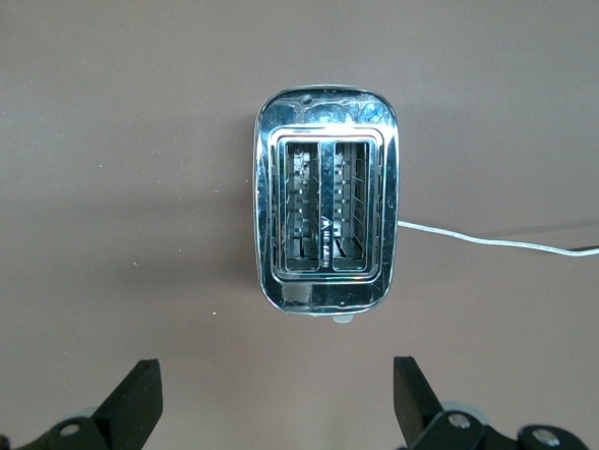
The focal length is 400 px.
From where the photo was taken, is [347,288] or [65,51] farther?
[65,51]

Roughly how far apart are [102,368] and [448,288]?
1.899ft

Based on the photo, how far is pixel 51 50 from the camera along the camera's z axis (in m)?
0.55

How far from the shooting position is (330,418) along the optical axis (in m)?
0.67

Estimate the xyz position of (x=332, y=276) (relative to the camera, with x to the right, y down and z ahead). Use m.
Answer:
(0.036, 0.057, 0.436)

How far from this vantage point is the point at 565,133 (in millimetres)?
574

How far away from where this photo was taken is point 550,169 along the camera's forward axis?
58.5cm

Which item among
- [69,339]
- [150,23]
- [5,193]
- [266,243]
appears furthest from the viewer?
[69,339]

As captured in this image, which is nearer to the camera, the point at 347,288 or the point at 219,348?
the point at 347,288

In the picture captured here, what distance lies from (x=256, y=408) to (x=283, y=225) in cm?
39.9

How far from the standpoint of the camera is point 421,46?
54.9 centimetres

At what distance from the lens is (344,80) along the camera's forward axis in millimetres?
559

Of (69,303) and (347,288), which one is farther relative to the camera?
(69,303)

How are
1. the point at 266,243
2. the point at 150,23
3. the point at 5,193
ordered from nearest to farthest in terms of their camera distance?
the point at 266,243, the point at 150,23, the point at 5,193

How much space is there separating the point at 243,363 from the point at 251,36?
504 mm

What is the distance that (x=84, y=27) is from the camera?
545mm

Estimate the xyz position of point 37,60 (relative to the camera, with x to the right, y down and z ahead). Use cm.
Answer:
(-37.1, -23.2, 55.3)

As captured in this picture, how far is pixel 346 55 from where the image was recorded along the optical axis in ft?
1.81

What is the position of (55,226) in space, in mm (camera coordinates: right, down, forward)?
(-372, 2, 599)

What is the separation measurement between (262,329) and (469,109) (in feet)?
1.51

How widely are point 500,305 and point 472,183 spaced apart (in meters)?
0.21

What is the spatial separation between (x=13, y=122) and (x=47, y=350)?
1.181ft

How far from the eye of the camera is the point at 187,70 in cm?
55.6
